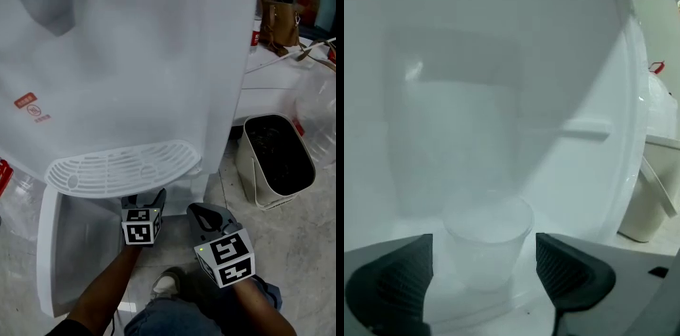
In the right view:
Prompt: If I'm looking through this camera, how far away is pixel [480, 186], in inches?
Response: approximately 8.6 inches

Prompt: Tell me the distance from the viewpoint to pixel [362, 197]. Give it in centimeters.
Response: approximately 11.4 centimeters

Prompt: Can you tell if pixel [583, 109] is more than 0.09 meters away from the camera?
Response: yes

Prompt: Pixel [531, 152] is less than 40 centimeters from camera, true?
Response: yes

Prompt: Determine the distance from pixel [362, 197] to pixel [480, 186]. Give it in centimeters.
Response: approximately 16.5 centimeters

